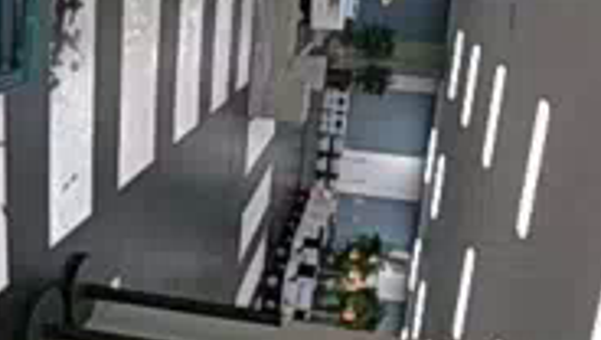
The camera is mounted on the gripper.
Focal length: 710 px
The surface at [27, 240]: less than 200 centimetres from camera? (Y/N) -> N
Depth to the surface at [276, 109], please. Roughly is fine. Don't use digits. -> six hundred seventy-eight centimetres
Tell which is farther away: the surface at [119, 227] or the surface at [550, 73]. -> the surface at [550, 73]
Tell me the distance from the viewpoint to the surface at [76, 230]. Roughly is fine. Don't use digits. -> two hundred ninety-two centimetres
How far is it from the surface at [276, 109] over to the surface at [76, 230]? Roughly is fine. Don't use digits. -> four hundred one centimetres
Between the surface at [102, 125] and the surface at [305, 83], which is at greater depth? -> the surface at [305, 83]
